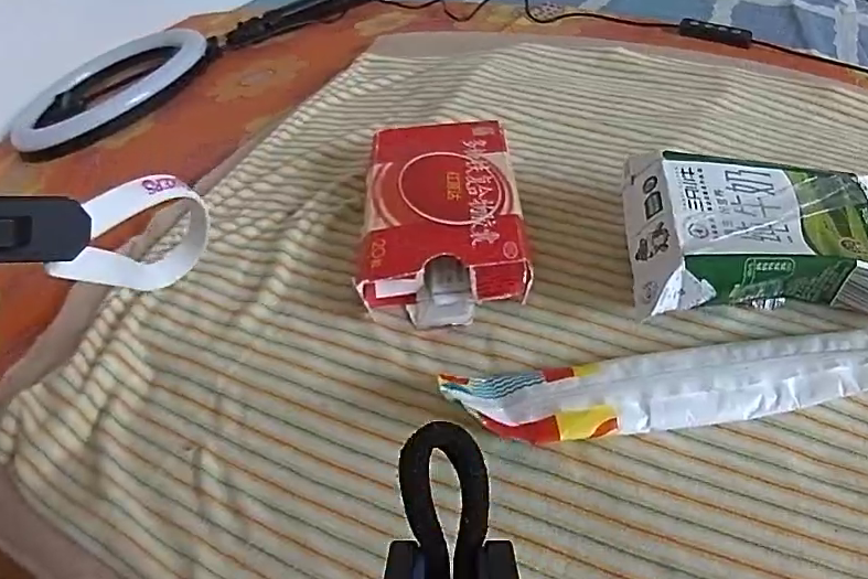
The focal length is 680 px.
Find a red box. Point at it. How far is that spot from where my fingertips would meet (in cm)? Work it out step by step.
Where the fingertips would meet: pixel (456, 572), depth ≈ 12.9 cm
Red box: pixel (442, 225), depth ≈ 31.9 cm
Ahead = object depth − fingertip depth = 31.9 − 12.9 = 19.0 cm
Right of the fingertips ≈ -0.5 cm
Down from the fingertips ≈ -11.3 cm
Distance = √(ahead² + right² + down²) = √(19.0² + (-0.5)² + (-11.3)²) = 22.1 cm
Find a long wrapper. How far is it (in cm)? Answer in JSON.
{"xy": [673, 390], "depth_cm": 24.5}
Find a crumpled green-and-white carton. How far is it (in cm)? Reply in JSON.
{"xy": [762, 239], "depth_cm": 26.0}
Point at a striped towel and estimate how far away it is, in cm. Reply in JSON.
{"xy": [683, 534], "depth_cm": 22.0}
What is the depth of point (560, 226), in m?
0.337
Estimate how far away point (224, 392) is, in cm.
29.7
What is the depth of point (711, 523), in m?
0.221
